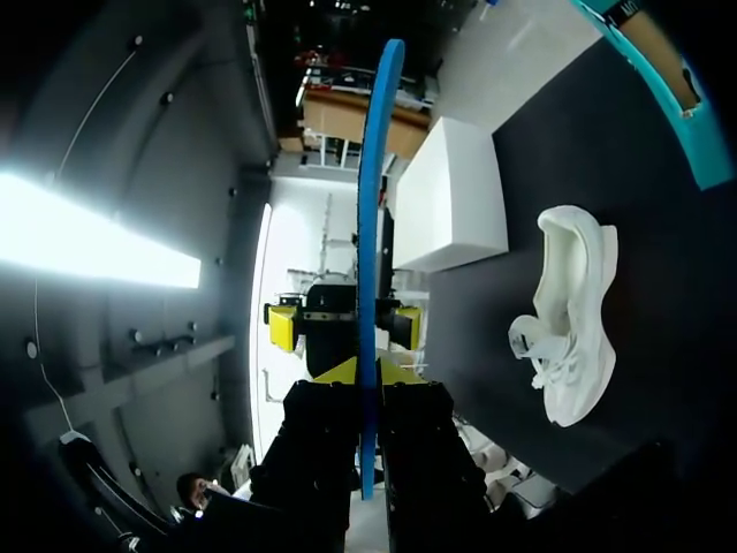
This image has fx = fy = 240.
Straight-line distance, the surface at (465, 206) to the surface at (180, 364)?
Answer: approx. 3460 mm
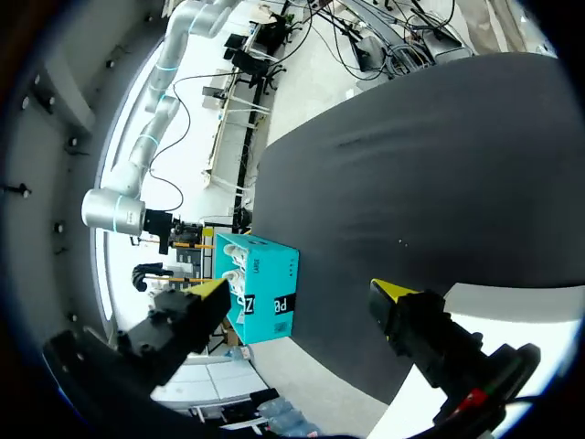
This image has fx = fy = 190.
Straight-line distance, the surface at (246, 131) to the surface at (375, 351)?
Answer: approx. 3789 mm
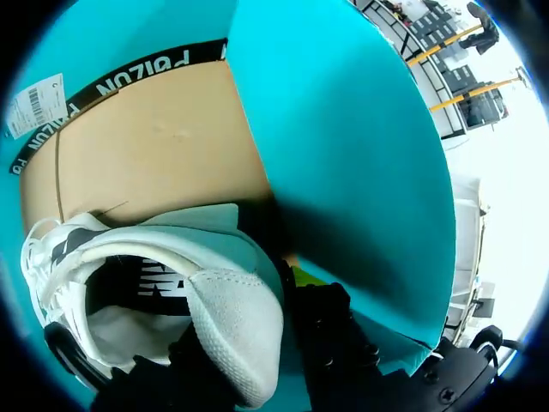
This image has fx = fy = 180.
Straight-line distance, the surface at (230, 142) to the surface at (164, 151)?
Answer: approx. 66 mm
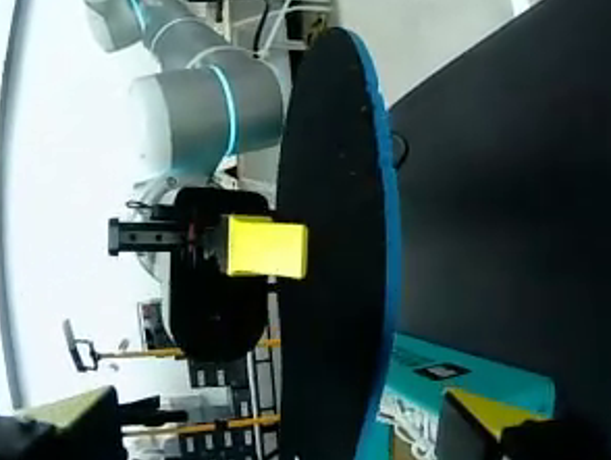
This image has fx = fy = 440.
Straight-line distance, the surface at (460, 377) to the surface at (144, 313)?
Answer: approx. 2604 mm
